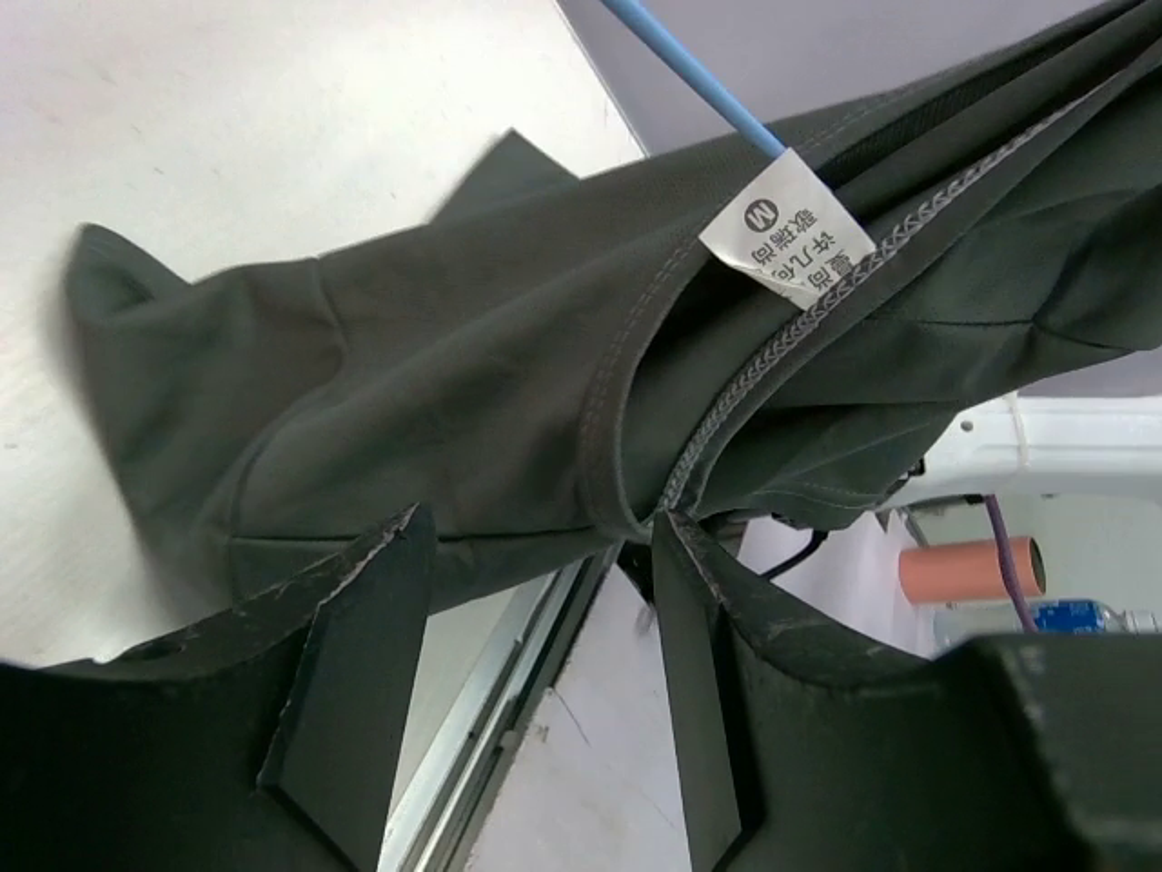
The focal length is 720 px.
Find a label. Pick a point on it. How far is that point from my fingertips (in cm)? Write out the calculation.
Where the fingertips would meet: pixel (541, 523), depth ≈ 14.9 cm
Label: pixel (785, 231), depth ≈ 15.9 cm
Ahead = object depth − fingertip depth = 15.9 − 14.9 = 1.0 cm
Right of the fingertips ≈ 5.4 cm
Down from the fingertips ≈ -6.4 cm
Straight-line distance = √(ahead² + right² + down²) = √(1.0² + 5.4² + (-6.4)²) = 8.4 cm
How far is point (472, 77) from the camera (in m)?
0.441
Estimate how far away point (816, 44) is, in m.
0.555
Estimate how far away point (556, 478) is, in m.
0.192
